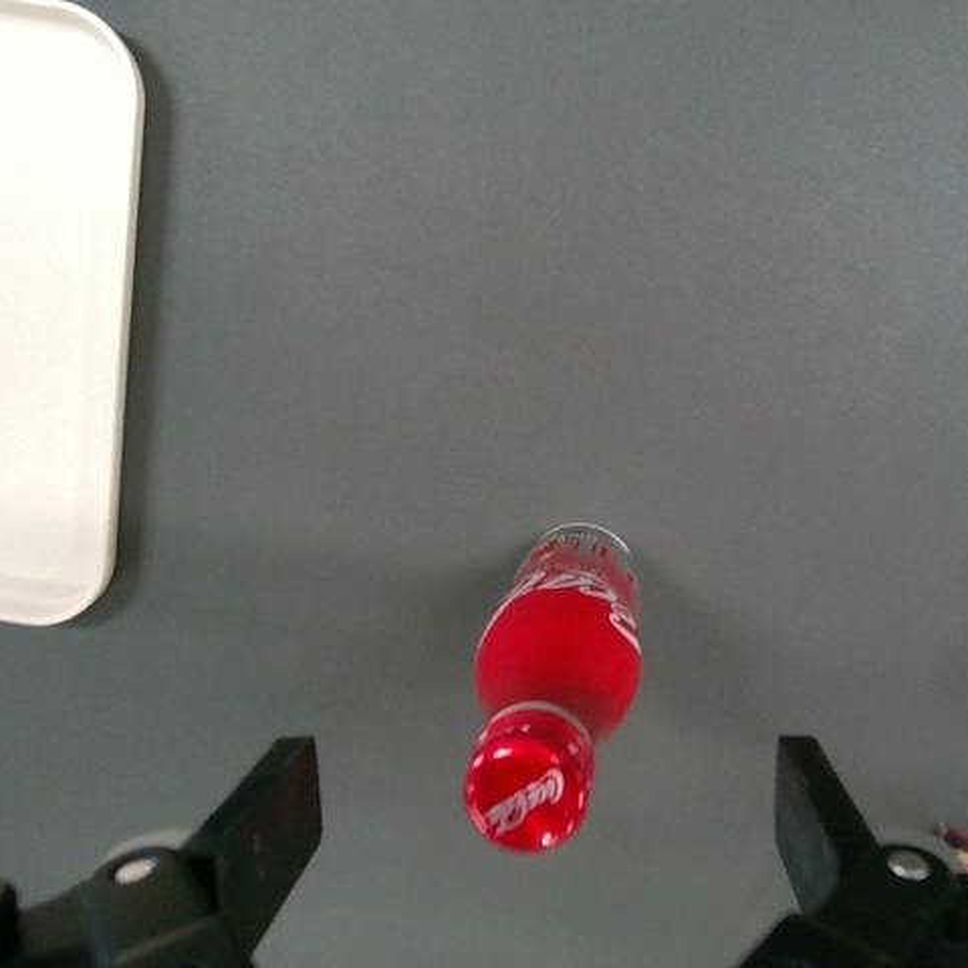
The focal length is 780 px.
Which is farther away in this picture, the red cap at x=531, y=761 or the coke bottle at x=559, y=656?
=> the coke bottle
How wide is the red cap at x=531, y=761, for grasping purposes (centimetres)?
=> 2.6 centimetres
